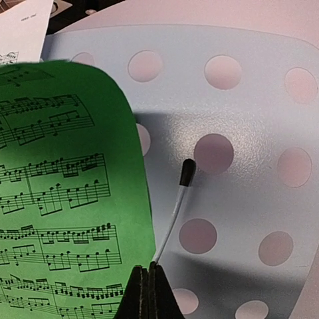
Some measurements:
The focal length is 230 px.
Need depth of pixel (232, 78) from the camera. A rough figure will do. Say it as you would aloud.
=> Eleven centimetres
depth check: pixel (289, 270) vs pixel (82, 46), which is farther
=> Pixel (82, 46)
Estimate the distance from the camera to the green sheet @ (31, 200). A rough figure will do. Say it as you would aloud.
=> Eleven centimetres
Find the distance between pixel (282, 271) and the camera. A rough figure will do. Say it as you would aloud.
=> Ten centimetres
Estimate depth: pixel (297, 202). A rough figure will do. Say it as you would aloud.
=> Ten centimetres
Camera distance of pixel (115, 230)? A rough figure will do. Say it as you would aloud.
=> Twelve centimetres
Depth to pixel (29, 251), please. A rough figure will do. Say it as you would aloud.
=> Eleven centimetres
